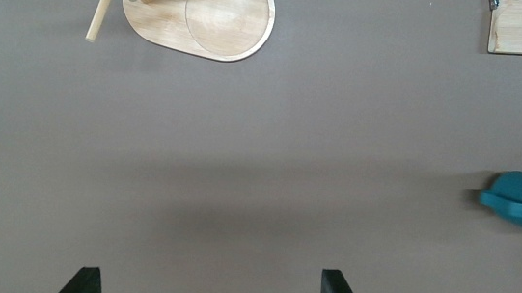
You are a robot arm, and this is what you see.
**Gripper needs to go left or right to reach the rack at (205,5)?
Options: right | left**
left

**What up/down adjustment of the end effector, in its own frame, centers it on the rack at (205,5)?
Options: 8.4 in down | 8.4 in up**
8.4 in up

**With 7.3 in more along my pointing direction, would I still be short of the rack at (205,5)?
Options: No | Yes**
Yes

